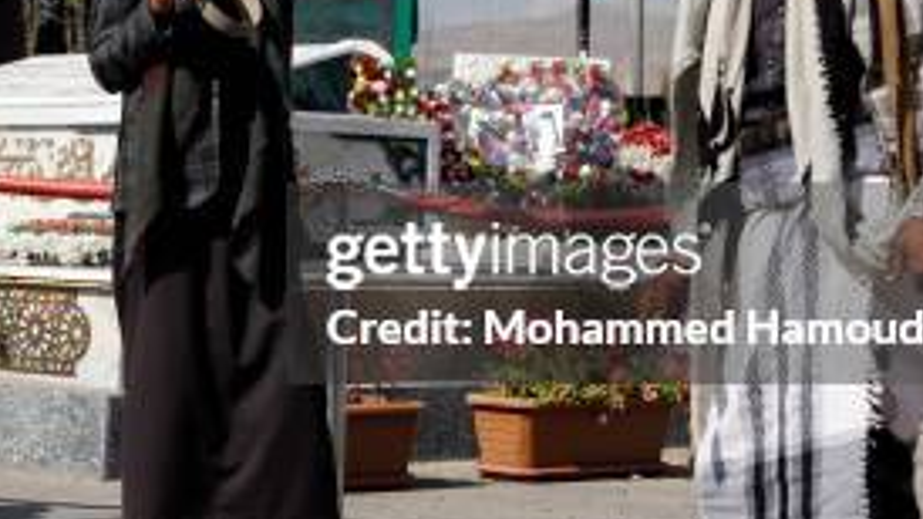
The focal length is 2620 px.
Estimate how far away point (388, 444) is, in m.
8.977
